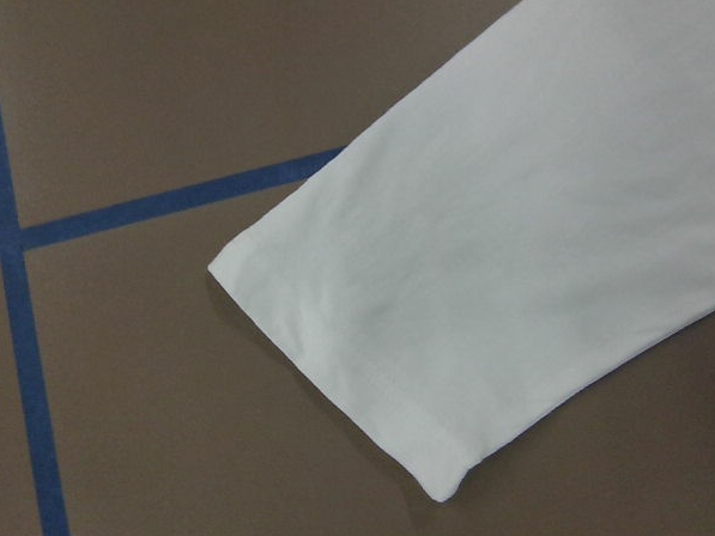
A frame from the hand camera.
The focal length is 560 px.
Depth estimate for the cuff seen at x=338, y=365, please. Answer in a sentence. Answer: By my estimate, the cuff seen at x=338, y=365 is 21.7 centimetres from the camera.
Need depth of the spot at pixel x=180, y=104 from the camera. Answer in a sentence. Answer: The spot at pixel x=180, y=104 sits 23.9 centimetres from the camera.
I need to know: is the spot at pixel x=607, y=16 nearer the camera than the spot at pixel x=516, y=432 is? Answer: Nope
